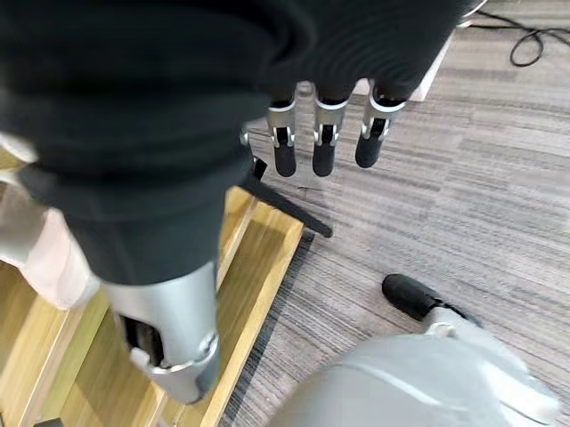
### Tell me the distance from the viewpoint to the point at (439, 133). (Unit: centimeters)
58.0

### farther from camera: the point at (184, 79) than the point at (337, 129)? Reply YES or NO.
NO.

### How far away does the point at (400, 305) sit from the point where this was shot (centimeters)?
52.7

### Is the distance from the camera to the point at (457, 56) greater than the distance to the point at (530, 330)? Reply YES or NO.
YES.

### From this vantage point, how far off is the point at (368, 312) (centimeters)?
56.1

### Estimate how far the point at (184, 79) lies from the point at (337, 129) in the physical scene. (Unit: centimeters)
12.4

